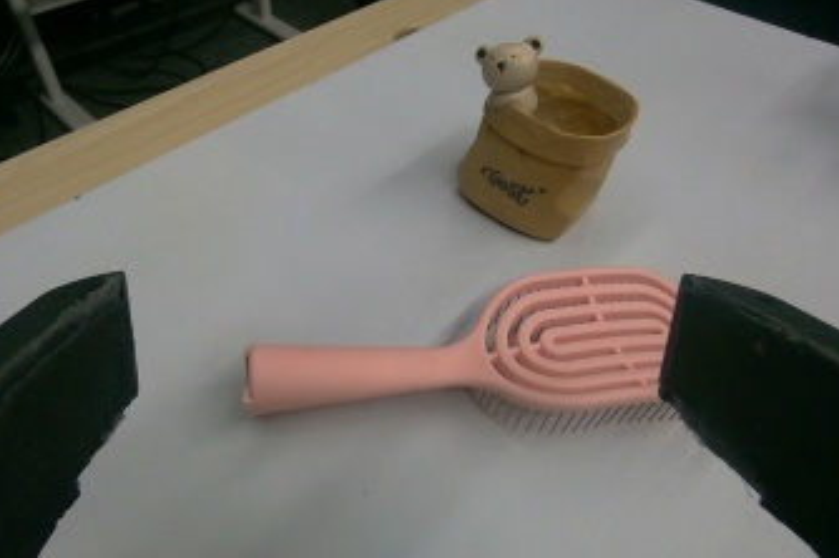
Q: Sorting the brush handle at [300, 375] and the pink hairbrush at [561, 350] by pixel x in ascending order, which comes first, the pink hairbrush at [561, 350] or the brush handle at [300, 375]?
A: the brush handle
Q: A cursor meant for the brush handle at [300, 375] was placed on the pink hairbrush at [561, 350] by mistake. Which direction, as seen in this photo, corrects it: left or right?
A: left
